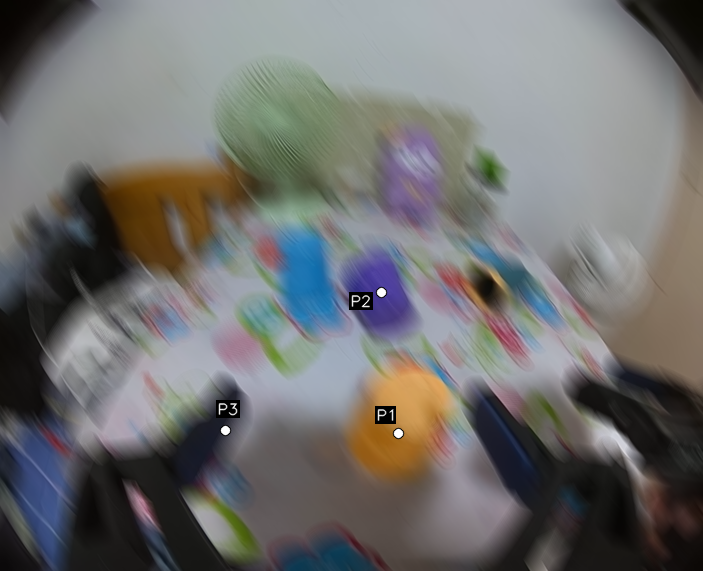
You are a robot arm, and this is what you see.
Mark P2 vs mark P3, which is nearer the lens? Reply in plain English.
It looks like mark P3 is nearer.
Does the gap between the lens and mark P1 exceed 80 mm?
yes
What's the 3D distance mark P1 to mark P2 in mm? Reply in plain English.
Just about 164 mm.
